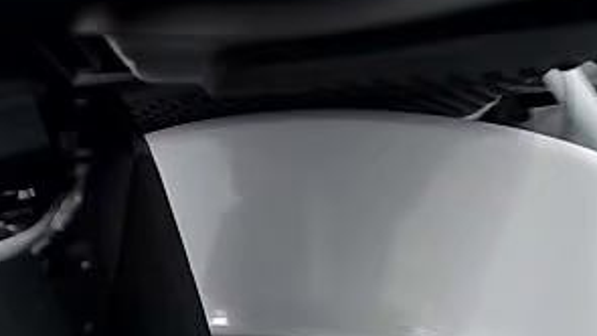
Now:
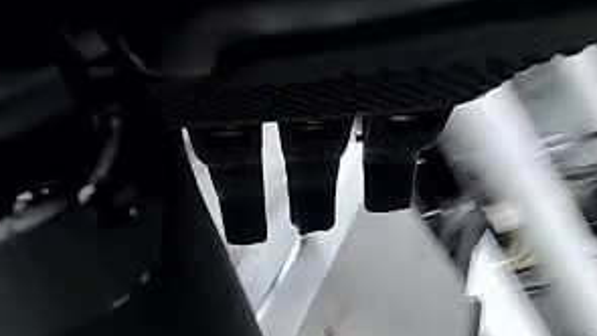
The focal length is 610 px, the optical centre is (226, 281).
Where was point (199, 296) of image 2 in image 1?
on the gripper
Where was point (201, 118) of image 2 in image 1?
on the gripper
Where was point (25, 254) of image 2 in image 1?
on the gripper
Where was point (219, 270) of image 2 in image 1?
on the gripper
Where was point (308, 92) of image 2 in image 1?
on the gripper
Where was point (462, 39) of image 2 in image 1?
on the gripper
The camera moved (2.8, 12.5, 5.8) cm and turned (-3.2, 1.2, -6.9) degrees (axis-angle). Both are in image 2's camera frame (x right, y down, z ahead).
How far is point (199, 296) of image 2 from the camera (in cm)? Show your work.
Same point in image 1: it moves with the camera, so can't triangulate
Estimated depth ≈ 7.1 cm
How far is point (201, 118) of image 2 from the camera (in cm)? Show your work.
Same point in image 1: it moves with the camera, so can't triangulate
Estimated depth ≈ 6.9 cm
